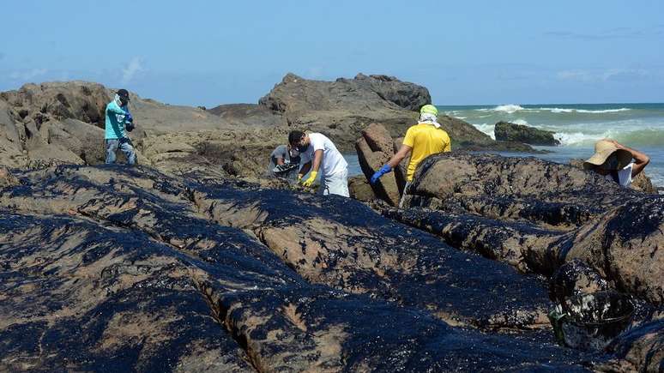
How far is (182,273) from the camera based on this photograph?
454 cm

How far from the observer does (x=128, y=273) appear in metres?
4.57

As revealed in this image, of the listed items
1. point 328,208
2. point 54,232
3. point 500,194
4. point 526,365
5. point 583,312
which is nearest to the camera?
point 526,365

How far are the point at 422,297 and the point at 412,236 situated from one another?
0.88 meters

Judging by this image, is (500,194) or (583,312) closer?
(583,312)

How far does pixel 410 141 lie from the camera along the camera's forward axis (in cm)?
973

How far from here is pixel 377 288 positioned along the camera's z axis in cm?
548

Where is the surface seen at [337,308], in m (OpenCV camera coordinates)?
(0.03, 0.64, 4.21)

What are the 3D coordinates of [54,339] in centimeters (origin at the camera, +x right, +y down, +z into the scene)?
(-139, 77, 404)

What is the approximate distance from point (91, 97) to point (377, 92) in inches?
1040

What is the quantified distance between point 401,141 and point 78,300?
39.5 ft

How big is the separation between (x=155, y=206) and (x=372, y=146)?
10963mm

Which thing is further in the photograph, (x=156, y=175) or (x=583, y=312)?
(x=156, y=175)

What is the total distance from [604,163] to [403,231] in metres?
3.88

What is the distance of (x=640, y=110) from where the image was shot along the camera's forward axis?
227 feet

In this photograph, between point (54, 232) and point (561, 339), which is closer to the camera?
point (561, 339)

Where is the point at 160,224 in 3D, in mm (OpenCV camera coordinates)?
(-1236, 273, 5809)

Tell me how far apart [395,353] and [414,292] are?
1718 mm

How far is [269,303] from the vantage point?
4176mm

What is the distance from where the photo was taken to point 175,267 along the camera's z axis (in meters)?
4.60

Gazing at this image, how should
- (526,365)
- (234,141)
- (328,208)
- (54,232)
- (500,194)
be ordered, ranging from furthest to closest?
(234,141) > (500,194) > (328,208) > (54,232) > (526,365)

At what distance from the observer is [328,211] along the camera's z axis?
6422mm

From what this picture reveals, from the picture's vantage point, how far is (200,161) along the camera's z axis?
910 inches
